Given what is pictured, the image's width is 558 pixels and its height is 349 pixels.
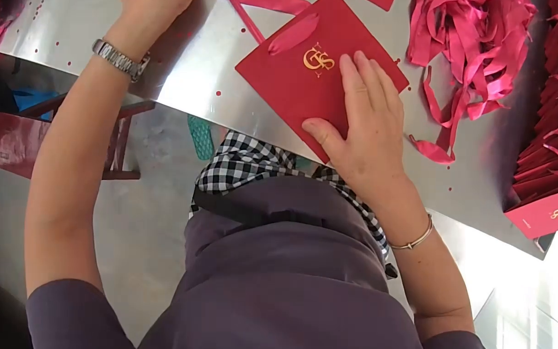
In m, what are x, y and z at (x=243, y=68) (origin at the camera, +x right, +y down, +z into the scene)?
(-0.036, -0.106, 0.265)

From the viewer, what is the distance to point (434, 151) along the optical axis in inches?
11.96

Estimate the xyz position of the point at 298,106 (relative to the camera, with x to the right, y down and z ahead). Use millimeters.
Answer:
(20, -70, 283)

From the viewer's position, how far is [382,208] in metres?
0.26

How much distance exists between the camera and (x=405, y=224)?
261 mm

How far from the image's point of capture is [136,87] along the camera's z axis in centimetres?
27.7

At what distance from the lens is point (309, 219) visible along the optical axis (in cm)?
35.4

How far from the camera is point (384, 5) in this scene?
266 mm

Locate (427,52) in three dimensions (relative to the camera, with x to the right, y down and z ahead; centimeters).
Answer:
(17.3, -14.7, 27.5)

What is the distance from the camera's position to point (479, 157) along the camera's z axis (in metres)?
0.34

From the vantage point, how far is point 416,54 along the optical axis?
0.28 m

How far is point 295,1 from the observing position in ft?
0.82
